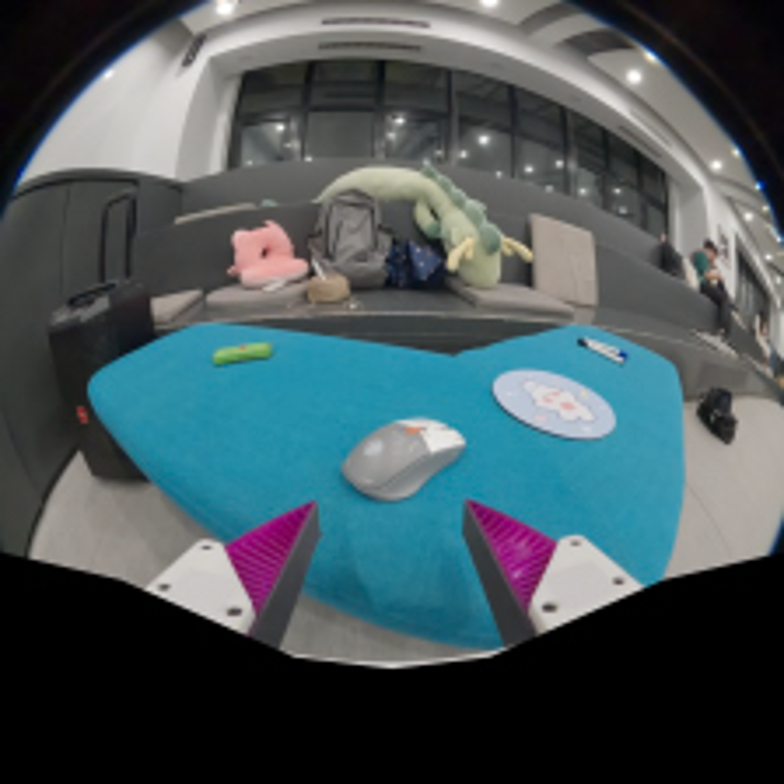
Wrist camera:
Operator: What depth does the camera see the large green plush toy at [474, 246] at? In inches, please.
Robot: 41.5
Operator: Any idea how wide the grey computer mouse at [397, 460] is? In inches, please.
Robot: 2.5
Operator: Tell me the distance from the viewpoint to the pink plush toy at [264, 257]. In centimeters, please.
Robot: 115.7
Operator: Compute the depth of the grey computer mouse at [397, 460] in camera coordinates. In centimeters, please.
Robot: 25.2
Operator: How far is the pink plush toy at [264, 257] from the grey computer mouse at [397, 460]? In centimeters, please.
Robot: 124.0
